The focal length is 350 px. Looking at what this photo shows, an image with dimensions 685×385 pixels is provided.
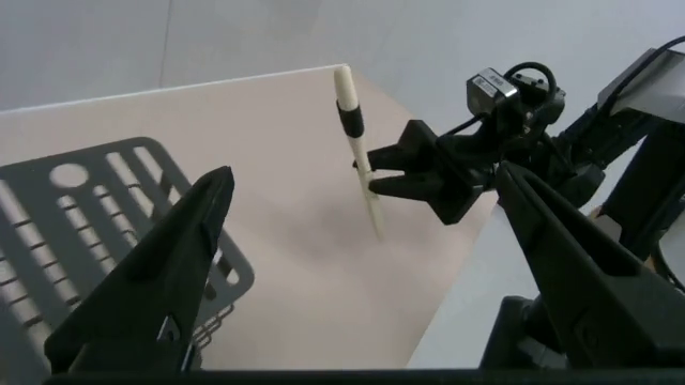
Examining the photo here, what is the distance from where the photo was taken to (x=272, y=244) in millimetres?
526

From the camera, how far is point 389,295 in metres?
0.55

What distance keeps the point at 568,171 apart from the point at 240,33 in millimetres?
603

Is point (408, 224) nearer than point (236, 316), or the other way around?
point (236, 316)

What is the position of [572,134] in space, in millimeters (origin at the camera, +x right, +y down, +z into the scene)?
(253, -69, 379)

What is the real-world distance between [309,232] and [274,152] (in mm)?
194

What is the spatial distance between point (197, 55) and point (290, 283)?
1.454ft

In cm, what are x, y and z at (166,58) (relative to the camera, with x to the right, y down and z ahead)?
(-29.3, -23.3, 58.4)

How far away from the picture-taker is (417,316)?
54.1cm

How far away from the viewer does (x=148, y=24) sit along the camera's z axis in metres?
0.51

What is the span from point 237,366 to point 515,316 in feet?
1.59

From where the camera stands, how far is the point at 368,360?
446 millimetres

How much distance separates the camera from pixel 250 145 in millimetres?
666

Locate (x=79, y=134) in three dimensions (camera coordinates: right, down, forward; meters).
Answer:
(-0.382, -0.092, 0.508)

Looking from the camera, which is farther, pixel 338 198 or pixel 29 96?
pixel 338 198

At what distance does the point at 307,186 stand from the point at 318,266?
0.605ft

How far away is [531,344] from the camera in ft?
1.89

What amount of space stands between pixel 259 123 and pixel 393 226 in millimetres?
343

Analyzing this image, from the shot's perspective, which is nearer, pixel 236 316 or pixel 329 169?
pixel 236 316

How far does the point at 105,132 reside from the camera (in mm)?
534

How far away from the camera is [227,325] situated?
40.1cm
